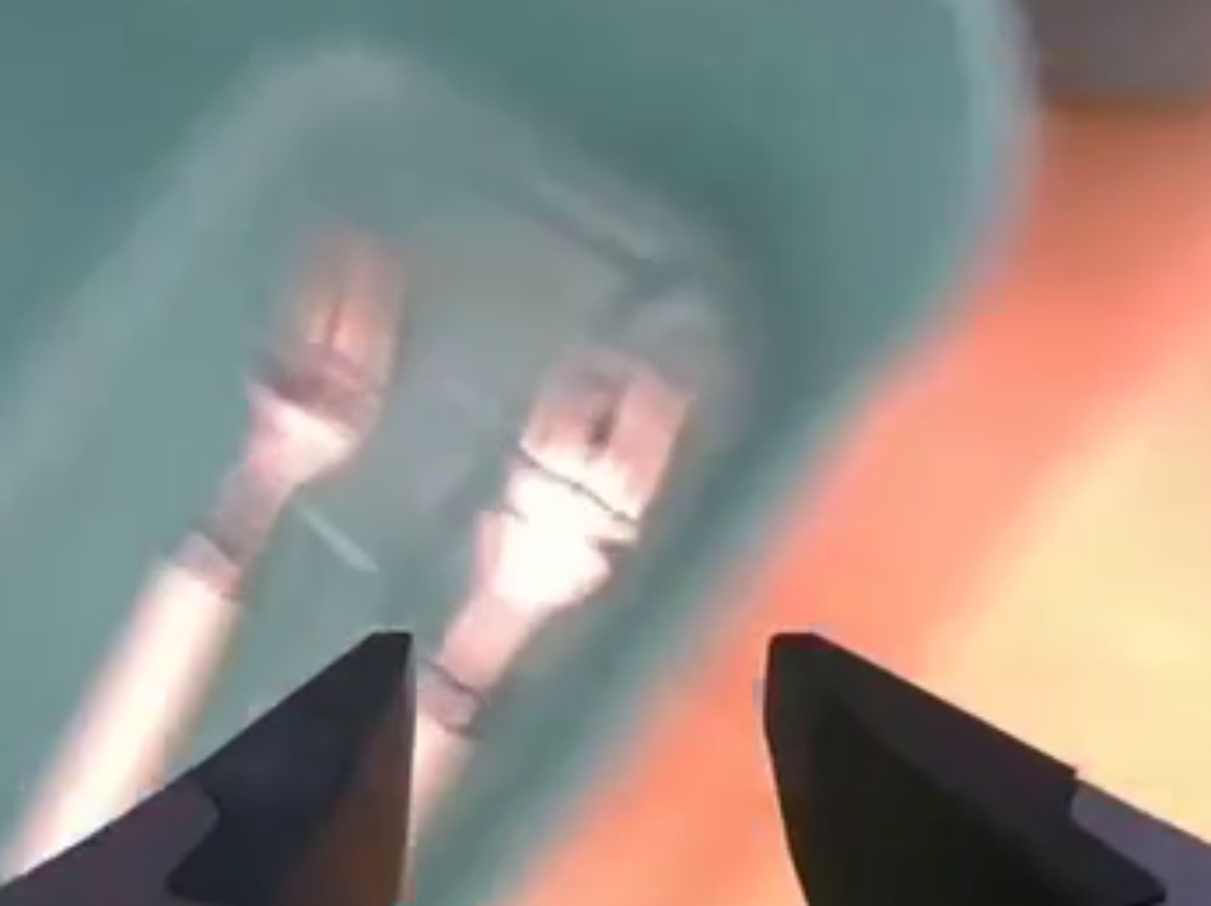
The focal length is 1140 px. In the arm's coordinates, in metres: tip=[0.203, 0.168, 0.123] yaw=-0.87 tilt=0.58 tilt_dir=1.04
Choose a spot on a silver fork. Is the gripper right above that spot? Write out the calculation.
Silver fork: at (561, 526)
Spot straight below the gripper: (669, 688)
Offset right in the image ~ -0.022 m
Offset up in the image ~ 0.036 m
Image right, in the arm's axes = (cos(yaw), sin(yaw)) = (cos(-0.87), sin(-0.87)) = (0.645, -0.764)
Image up, in the arm's axes = (-sin(yaw), cos(yaw)) = (0.764, 0.645)
Move = offset right * image right + offset up * image up = -0.022 * (0.645, -0.764) + 0.036 * (0.764, 0.645) = (0.013, 0.040) m
New position = tip + move = (0.203, 0.168) + (0.013, 0.040) = (0.216, 0.208) m
Distance to move = sqrt(0.013**2 + 0.040**2) = 0.042 m
Lined up (within 0.02 m)? 0.042 >= 0.02, so no
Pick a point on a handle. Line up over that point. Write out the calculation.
Handle: at (141, 690)
Spot straight below the gripper: (669, 688)
Offset right in the image ~ -0.121 m
Offset up in the image ~ 0.000 m
Image right, in the arm's axes = (cos(yaw), sin(yaw)) = (cos(-0.87), sin(-0.87)) = (0.645, -0.764)
Image up, in the arm's axes = (-sin(yaw), cos(yaw)) = (0.764, 0.645)
Move = offset right * image right + offset up * image up = -0.121 * (0.645, -0.764) + 0.000 * (0.764, 0.645) = (-0.078, 0.092) m
New position = tip + move = (0.203, 0.168) + (-0.078, 0.092) = (0.125, 0.260) m
Distance to move = sqrt((-0.078)**2 + 0.092**2) = 0.121 m
Lined up before moving (within 0.02 m)? 0.121 >= 0.02, so no
